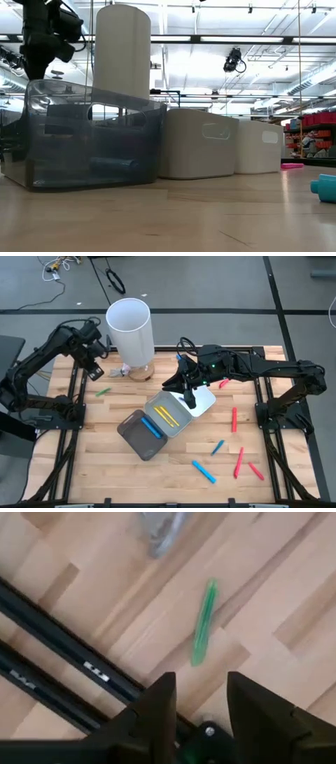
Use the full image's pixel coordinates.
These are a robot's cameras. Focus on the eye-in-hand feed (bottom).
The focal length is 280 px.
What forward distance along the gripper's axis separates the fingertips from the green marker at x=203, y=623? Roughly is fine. Around 171 mm.
